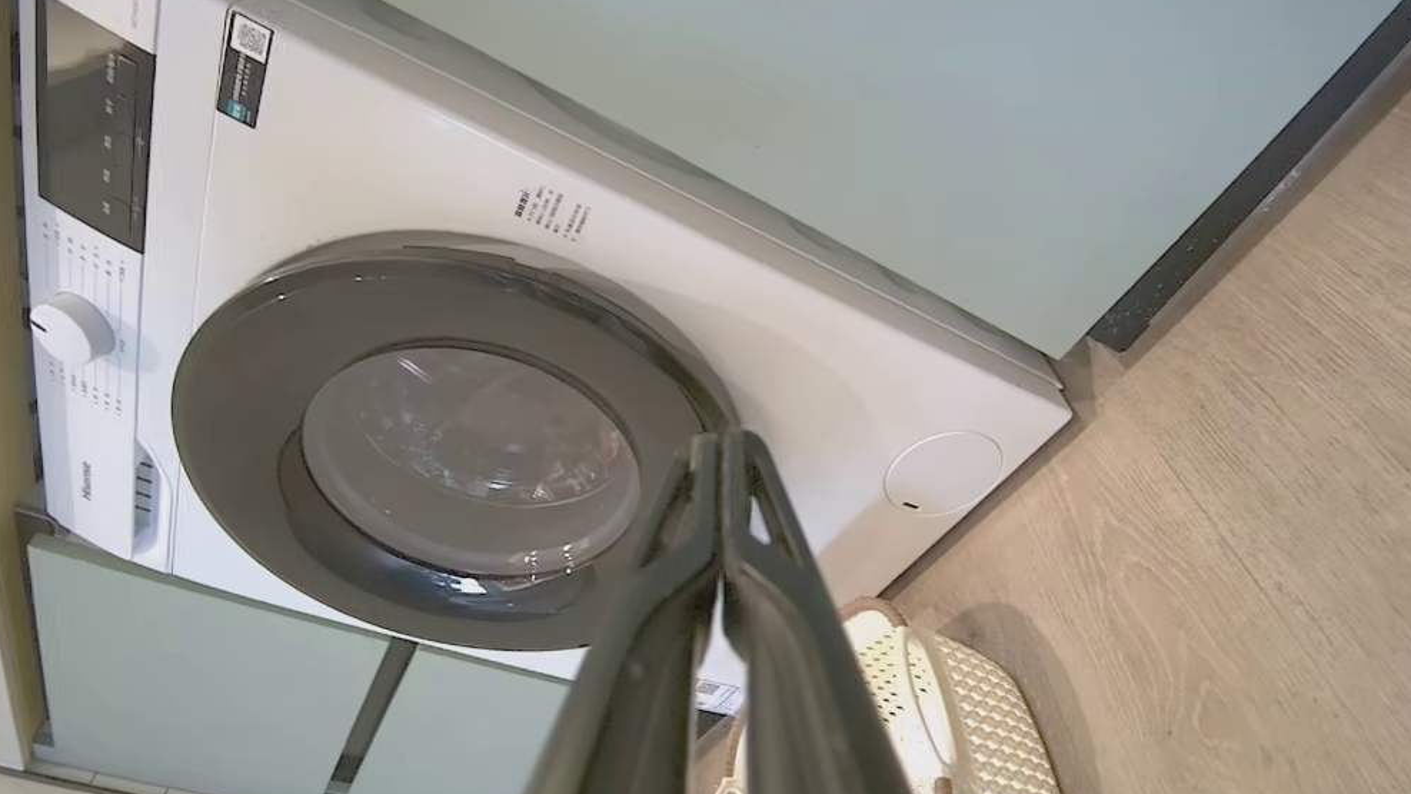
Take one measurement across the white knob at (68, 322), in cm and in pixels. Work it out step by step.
Physical span ≈ 5.9 cm
Endpoints: (53, 293), (88, 362)
Span in the image = √((88 − 53)² + (362 − 293)²) = 77 px
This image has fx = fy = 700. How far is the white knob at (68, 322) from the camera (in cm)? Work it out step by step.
Depth = focal length × physical span / span in the image = 700 × 5.9 / 77 = 53.6 cm
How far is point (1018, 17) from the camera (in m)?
0.439
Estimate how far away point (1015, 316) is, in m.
0.569
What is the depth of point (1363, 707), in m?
0.391
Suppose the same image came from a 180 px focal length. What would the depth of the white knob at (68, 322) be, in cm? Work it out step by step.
Depth = focal length × physical span / span in the image = 180 × 5.9 / 77 = 13.8 cm
